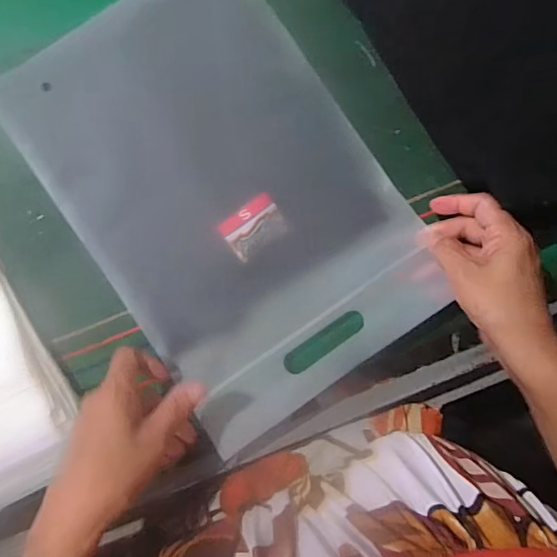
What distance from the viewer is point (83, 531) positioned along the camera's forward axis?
272 millimetres

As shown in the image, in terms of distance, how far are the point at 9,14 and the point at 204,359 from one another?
0.351 meters

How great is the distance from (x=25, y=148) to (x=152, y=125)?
11.0 centimetres

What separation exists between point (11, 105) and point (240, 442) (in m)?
0.338

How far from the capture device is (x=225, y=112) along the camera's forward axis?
0.369 metres

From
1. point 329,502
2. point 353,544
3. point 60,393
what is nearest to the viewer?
point 353,544

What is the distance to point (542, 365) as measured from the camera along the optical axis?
0.314 meters

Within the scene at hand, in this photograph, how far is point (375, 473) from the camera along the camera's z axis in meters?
0.298

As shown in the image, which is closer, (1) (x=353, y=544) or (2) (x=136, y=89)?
(1) (x=353, y=544)

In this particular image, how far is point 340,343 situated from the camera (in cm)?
39.4

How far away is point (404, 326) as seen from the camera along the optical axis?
394 mm

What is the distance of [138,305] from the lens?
373 millimetres

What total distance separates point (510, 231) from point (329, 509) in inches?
8.97

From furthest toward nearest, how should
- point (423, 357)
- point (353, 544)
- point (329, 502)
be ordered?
1. point (423, 357)
2. point (329, 502)
3. point (353, 544)

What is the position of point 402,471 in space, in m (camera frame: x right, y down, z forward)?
(0.078, 0.123, 0.297)

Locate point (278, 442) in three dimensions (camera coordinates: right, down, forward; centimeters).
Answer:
(0.0, 13.6, 38.0)

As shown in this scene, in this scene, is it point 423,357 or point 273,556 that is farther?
point 423,357

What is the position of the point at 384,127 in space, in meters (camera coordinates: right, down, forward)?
(0.093, -0.133, 0.409)

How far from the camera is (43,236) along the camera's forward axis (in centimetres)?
38.2

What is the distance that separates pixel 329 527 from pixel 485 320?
6.86 inches

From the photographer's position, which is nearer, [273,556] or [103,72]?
[273,556]

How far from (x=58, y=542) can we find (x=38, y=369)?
141 millimetres

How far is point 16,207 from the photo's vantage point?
375 millimetres
